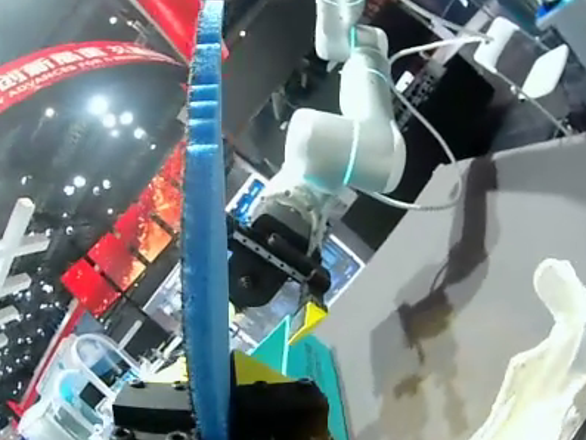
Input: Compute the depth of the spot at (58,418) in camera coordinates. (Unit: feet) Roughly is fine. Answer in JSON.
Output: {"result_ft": 13}
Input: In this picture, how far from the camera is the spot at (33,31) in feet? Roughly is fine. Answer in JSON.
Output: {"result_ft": 9}
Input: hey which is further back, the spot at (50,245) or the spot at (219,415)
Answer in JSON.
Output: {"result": "spot at (50,245)"}
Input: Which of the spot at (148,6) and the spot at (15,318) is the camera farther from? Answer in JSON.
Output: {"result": "spot at (15,318)"}
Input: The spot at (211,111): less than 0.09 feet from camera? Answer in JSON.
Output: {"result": false}
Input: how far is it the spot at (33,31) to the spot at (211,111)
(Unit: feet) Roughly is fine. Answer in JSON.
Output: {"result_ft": 18}
